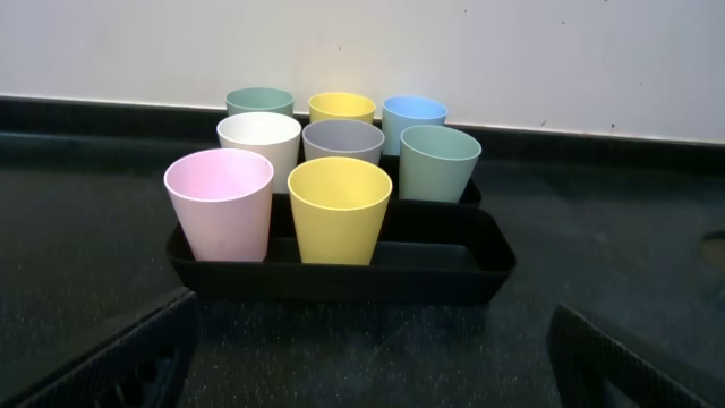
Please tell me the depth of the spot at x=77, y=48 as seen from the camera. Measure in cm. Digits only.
44.3

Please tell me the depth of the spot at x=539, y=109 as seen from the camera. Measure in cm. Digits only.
47.9

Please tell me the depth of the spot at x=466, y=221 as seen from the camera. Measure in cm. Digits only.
32.8

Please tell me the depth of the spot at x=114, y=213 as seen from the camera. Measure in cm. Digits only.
36.0

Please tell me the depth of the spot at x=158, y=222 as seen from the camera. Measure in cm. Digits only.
35.3

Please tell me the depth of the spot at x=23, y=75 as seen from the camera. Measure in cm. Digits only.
46.0

